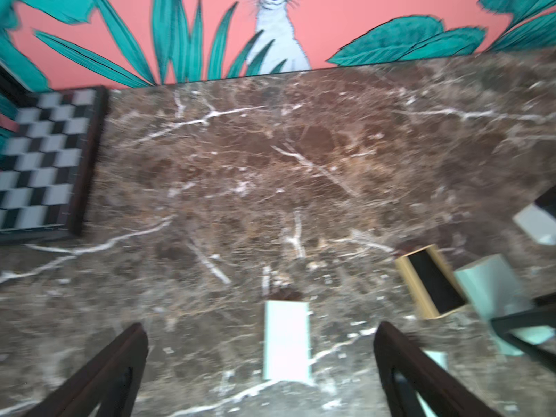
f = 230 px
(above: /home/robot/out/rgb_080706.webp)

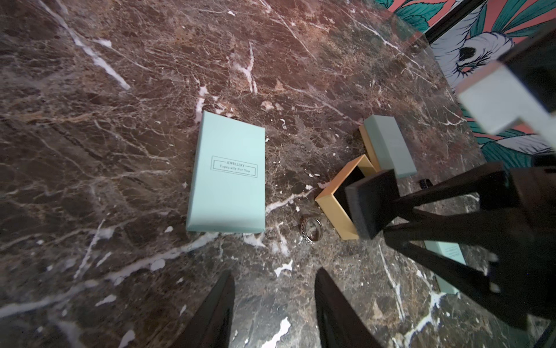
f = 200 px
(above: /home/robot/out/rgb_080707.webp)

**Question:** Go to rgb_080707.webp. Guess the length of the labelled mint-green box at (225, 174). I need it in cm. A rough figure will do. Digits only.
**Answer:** 8

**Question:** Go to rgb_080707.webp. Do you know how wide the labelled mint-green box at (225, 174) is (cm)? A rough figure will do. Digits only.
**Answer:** 5

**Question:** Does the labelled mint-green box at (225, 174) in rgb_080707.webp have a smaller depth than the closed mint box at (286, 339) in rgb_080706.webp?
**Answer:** yes

